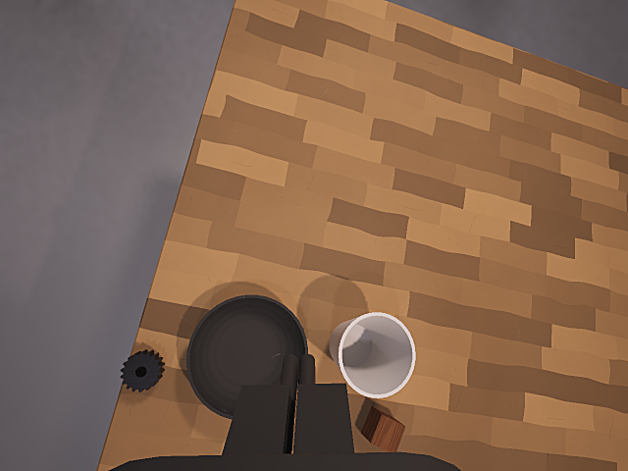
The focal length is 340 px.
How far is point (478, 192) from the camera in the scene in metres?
0.458

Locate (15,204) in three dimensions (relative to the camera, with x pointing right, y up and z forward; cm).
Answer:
(-89.9, 9.3, 103.6)

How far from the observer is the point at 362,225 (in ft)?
1.357

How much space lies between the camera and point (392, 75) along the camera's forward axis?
46.5 centimetres

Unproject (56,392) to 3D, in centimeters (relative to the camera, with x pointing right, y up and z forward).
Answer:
(-72.4, -44.0, 96.9)

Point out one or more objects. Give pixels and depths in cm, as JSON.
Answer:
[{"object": "cup", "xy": [374, 353], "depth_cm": 37.6}, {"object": "gear", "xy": [135, 373], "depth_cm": 32.0}, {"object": "block", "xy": [383, 430], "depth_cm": 34.5}, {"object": "bowl", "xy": [241, 349], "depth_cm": 35.4}]

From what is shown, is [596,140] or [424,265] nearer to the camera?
[424,265]

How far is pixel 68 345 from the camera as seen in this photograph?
3.268 feet

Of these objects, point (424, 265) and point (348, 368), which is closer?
point (348, 368)

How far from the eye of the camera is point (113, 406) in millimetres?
991

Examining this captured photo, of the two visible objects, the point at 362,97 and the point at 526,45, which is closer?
the point at 362,97

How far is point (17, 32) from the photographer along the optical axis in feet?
3.716

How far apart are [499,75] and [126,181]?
3.525 ft

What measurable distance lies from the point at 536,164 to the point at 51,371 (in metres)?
1.262

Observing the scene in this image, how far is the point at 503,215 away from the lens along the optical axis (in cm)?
45.9

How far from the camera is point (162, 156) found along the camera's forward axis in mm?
1156

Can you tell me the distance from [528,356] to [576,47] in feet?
6.340

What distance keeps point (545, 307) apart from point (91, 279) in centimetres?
114.0
